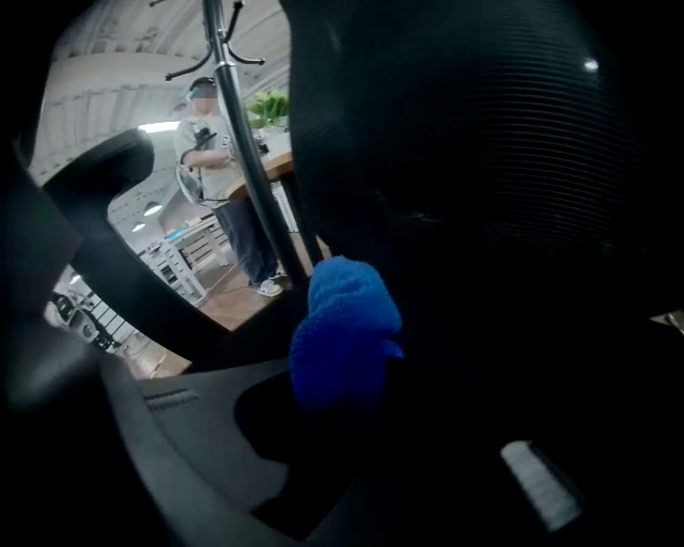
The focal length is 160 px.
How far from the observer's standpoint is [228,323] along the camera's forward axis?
101.8cm

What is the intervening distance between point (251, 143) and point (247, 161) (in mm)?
39

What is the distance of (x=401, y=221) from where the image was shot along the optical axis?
0.111 m

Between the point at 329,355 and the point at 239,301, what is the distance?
1470 millimetres

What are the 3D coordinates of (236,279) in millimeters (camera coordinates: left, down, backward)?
(1193, 97, -1606)

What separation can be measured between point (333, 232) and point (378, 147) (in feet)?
0.298

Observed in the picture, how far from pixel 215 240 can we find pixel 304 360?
2.733 m

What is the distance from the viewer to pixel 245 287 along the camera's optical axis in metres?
1.402

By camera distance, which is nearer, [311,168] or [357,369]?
[357,369]

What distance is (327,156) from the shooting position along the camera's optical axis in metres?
0.109

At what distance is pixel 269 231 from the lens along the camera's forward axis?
13.42 inches

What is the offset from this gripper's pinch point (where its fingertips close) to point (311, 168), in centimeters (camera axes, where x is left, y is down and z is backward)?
(2.1, -14.2, -1.9)

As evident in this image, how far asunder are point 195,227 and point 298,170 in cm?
213.1

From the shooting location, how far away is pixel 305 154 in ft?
0.390

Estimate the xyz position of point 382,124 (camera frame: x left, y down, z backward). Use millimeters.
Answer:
(-22, -86, -75)

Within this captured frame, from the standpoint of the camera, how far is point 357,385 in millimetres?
62

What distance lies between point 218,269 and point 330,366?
272.2 centimetres

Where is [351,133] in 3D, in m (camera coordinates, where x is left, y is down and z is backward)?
(-0.005, -0.090, -0.087)

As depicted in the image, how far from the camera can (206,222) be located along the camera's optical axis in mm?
1552

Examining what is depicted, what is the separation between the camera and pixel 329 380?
6.3 cm

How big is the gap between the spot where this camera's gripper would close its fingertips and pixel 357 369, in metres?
0.045
